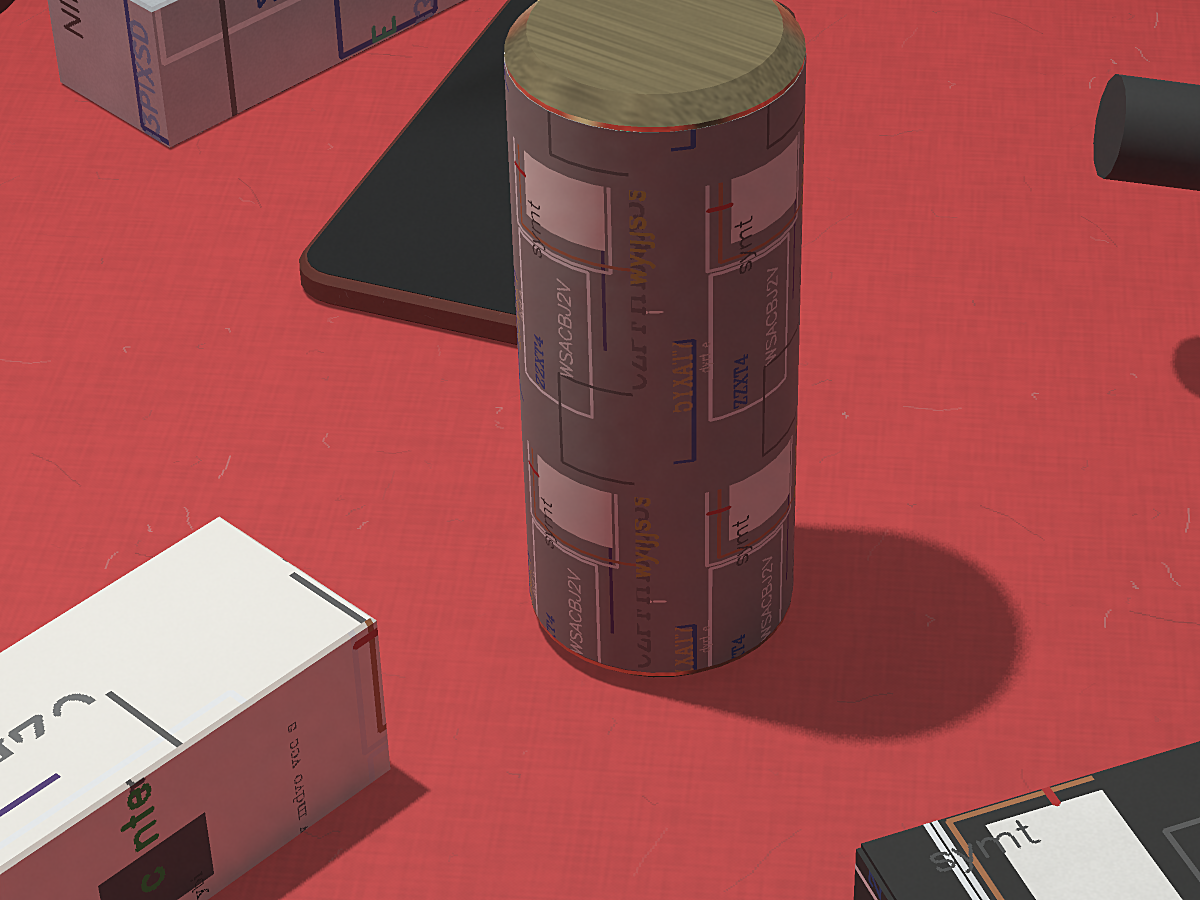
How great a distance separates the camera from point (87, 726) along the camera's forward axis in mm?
522

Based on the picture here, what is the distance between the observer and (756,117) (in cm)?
50.8

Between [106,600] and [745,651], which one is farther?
[745,651]

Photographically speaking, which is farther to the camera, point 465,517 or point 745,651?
point 465,517

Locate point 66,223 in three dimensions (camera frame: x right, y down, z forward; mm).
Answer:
(-128, -54, 716)

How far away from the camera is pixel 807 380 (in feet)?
2.17

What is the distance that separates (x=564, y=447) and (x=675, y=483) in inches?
0.86

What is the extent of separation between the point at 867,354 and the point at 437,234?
10.5 centimetres

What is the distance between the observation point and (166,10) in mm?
719

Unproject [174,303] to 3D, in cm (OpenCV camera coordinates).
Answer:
(-9.8, -3.4, 68.9)

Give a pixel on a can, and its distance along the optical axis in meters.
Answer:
(658, 322), 0.528 meters

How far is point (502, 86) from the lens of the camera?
74.5cm

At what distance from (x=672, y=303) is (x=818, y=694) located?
98mm

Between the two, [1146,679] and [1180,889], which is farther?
[1146,679]

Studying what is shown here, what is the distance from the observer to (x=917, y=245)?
27.59 inches

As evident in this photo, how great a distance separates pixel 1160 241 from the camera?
70.0cm

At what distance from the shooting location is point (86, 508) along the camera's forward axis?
63.1 centimetres

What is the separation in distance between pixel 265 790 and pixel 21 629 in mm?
87
